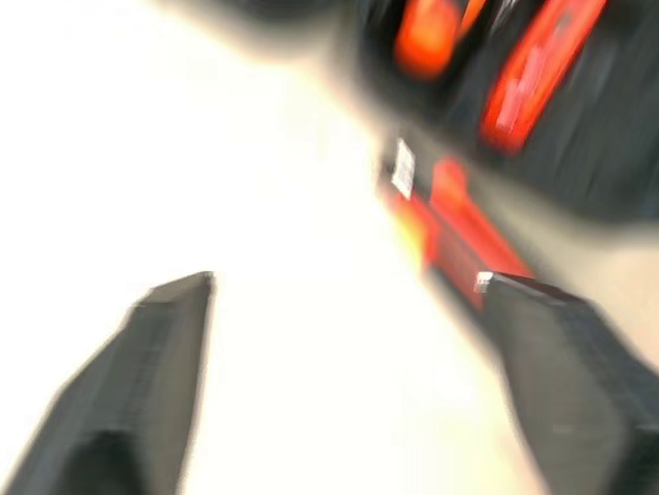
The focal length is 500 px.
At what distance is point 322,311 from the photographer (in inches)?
6.60

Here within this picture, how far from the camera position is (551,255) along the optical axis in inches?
6.79

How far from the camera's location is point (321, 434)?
16.4 cm

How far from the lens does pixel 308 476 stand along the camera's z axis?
6.40 inches

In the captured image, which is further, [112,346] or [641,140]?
[641,140]

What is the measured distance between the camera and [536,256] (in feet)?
0.56

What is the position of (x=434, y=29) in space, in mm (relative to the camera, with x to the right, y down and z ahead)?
(34, -71, 167)

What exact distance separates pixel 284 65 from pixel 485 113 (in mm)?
70

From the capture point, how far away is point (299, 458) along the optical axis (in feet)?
0.54

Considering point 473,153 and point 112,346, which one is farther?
point 473,153

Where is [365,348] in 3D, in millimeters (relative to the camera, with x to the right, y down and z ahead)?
(12, 33, 167)

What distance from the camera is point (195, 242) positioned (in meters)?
0.17

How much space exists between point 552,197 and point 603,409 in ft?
0.39

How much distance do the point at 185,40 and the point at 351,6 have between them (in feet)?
0.19

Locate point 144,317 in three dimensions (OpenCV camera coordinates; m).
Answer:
(-0.029, 0.011, 0.077)

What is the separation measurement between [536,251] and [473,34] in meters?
0.07

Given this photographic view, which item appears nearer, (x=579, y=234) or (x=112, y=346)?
(x=112, y=346)

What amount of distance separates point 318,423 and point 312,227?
65 mm

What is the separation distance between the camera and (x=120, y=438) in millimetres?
60

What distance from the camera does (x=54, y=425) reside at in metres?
0.06

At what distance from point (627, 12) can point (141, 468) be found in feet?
0.63
